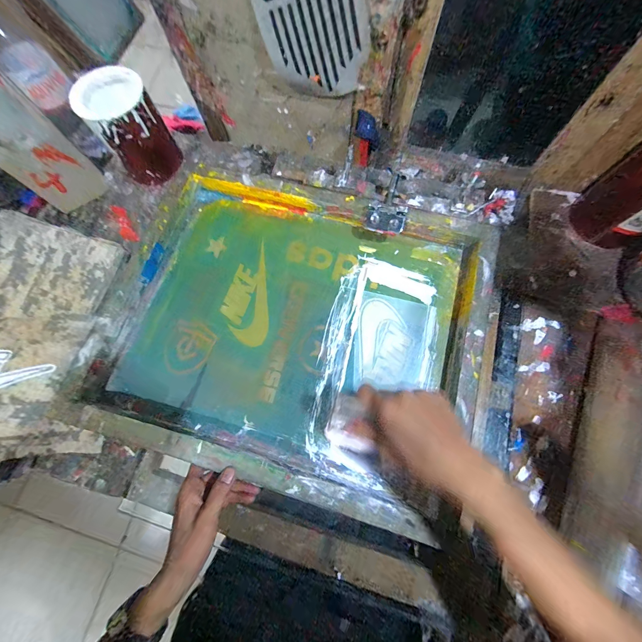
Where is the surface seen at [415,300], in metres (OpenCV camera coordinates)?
(0.158, -0.035, 0.485)

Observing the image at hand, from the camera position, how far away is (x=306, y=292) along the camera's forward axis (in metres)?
0.495

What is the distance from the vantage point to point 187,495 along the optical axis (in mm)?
357

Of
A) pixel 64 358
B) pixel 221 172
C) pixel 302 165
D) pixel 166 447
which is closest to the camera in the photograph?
pixel 166 447

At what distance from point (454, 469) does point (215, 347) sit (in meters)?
0.363

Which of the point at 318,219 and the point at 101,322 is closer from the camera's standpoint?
the point at 101,322

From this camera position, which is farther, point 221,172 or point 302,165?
point 302,165

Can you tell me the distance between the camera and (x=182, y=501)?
0.353m

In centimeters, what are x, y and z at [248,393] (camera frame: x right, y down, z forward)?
(-11.1, 11.1, 44.6)

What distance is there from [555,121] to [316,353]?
25.92 inches

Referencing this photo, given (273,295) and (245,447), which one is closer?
(245,447)

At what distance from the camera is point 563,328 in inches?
18.25

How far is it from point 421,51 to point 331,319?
487mm

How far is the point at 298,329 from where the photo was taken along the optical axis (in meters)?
0.475

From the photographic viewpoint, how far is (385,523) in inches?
14.03

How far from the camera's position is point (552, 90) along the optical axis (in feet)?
1.814

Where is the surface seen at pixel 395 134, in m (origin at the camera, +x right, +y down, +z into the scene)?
(0.161, -0.405, 0.630)

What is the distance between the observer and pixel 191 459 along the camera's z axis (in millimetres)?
380

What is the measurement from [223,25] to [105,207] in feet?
1.243

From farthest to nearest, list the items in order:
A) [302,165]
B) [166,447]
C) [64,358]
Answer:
[302,165], [64,358], [166,447]

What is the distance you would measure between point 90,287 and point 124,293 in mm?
55

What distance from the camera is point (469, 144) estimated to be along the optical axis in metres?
0.661

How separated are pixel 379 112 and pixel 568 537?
2.298ft
